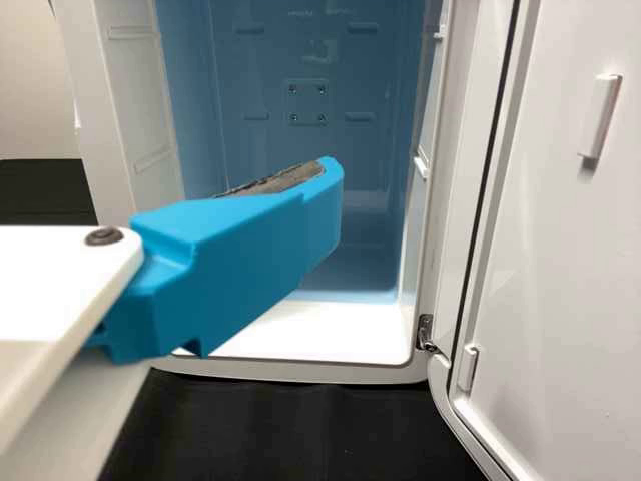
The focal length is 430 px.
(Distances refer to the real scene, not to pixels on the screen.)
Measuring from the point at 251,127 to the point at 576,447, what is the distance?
42.1cm

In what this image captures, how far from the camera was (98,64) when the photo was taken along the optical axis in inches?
11.10

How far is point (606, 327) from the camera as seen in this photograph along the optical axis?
201 mm

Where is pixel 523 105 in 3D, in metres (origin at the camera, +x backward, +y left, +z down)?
(-0.227, -0.106, -0.070)

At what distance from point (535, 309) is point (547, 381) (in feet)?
0.131

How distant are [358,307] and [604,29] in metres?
0.305

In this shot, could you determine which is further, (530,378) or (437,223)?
(437,223)

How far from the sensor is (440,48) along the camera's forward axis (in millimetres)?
271

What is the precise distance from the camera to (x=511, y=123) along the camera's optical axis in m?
0.233

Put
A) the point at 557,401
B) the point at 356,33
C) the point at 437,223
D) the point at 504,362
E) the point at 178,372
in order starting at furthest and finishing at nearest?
the point at 356,33, the point at 178,372, the point at 437,223, the point at 504,362, the point at 557,401

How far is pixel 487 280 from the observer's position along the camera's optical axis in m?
0.273

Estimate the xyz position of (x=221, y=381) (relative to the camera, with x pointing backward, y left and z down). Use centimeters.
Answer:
(-39.0, 8.4, 12.5)

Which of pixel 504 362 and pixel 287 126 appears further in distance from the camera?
pixel 287 126

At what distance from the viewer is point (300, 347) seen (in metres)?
0.384

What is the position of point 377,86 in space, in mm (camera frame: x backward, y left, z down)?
(-473, -65, -167)

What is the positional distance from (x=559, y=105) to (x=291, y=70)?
0.326 meters

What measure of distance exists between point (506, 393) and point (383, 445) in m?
0.107

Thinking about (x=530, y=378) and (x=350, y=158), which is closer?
(x=530, y=378)

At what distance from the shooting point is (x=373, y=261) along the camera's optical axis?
1.689 feet

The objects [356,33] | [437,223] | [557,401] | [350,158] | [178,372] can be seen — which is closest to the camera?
[557,401]

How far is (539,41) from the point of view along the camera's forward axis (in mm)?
212

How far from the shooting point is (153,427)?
0.349 metres

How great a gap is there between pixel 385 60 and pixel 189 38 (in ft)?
0.645
